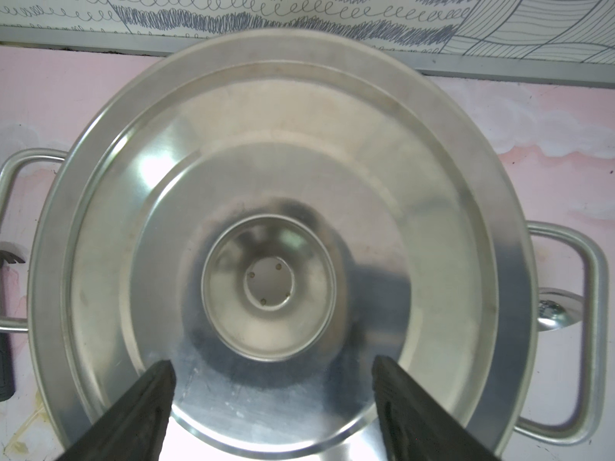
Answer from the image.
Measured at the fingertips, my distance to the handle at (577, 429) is 0.148 m.
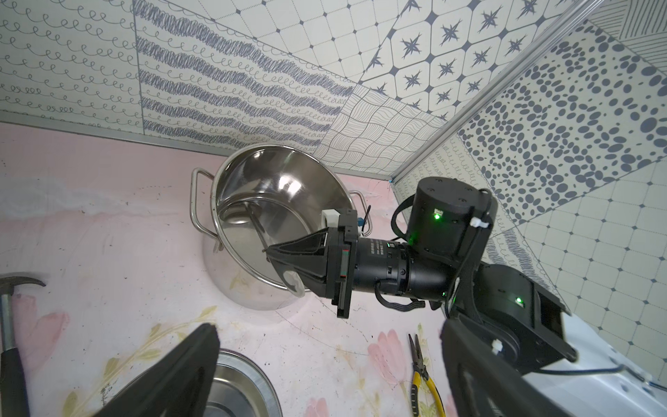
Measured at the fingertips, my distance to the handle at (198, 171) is 0.321 m.
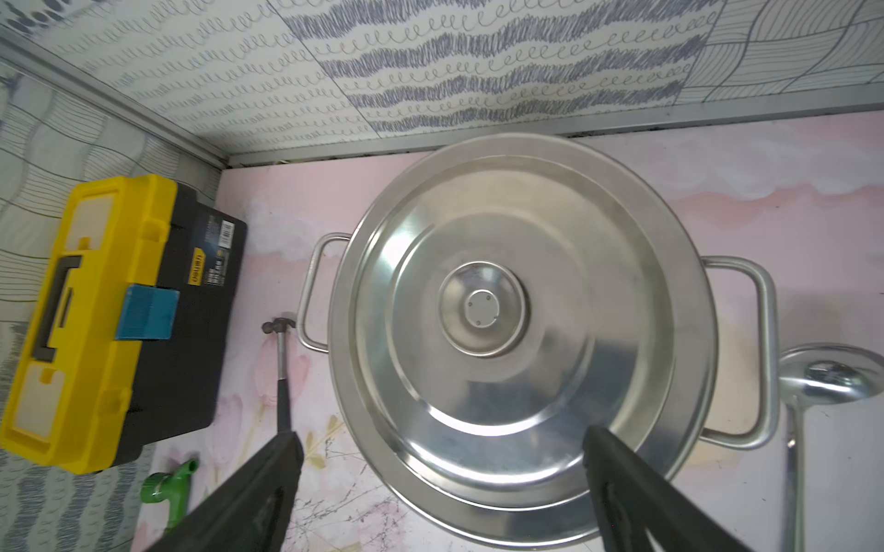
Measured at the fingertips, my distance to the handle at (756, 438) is 0.180 m.
